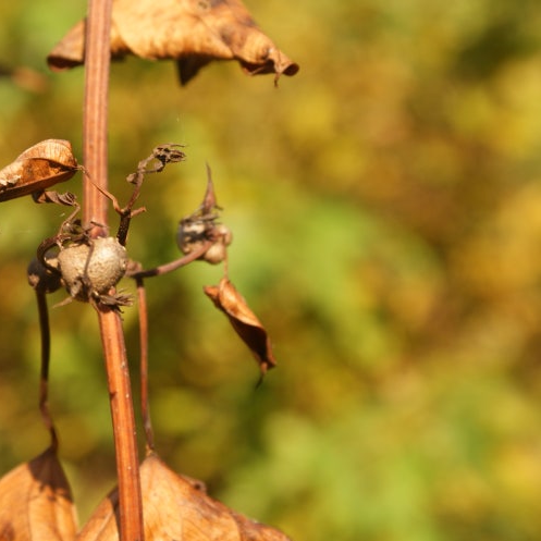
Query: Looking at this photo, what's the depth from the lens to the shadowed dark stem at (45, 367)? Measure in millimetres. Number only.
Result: 219
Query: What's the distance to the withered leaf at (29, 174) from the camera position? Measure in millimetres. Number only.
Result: 194
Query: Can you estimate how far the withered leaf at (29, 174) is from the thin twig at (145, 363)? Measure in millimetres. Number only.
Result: 38
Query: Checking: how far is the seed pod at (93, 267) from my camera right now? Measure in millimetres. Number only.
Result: 194
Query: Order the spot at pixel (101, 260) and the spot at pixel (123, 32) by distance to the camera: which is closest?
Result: spot at pixel (101, 260)
